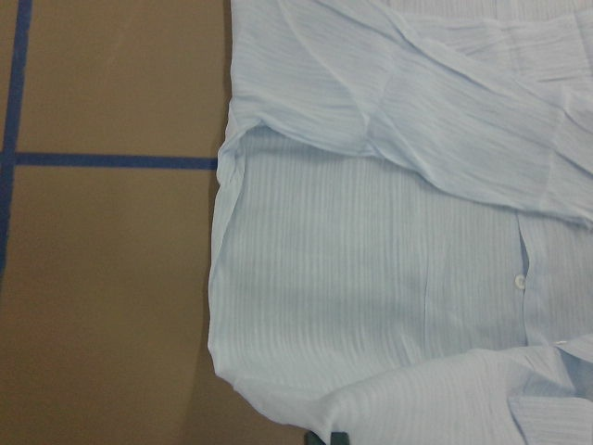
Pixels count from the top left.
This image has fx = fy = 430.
Question: Where along the depth axis is the surface at (175,326), counting from the camera? (Unit: millimeters)
Answer: 309

Question: So is the surface at (44,128) further from the camera than 700 mm, would you say? Yes or no?
Answer: no

Question: Which is closer to where the photo was taken from, the surface at (511,167) or the surface at (237,350)?
Answer: surface at (237,350)

